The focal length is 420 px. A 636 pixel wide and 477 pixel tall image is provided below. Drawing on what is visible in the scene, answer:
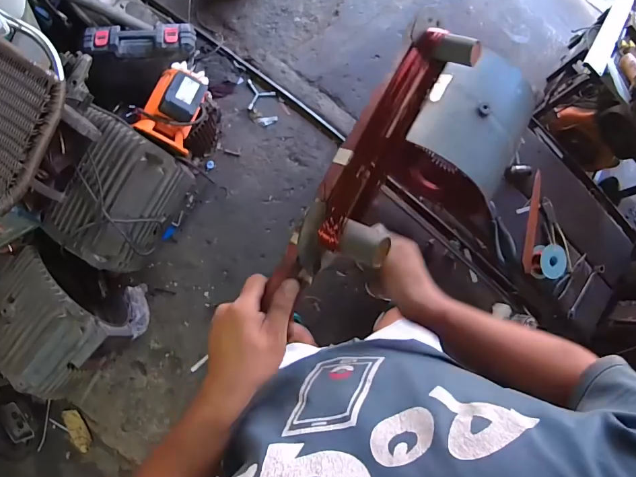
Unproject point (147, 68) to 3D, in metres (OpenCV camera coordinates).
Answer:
(-0.549, -0.526, 1.154)

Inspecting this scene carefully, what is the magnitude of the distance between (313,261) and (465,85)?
23.70 inches

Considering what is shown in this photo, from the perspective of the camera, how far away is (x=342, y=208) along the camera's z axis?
0.453 metres

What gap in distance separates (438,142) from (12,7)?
1.006 m

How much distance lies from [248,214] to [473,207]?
75.0 centimetres

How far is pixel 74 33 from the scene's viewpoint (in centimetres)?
103.0

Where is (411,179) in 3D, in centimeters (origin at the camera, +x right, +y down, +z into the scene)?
(23.9, -15.1, 103.9)

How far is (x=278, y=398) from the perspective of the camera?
424 mm

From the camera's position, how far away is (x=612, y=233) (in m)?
1.155

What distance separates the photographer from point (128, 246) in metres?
1.050

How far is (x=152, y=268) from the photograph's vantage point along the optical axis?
4.513 feet

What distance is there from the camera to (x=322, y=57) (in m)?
1.486

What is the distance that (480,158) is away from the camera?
0.845 meters

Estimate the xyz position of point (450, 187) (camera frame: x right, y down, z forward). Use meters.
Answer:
(0.362, -0.136, 1.090)

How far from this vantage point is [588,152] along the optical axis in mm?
1248
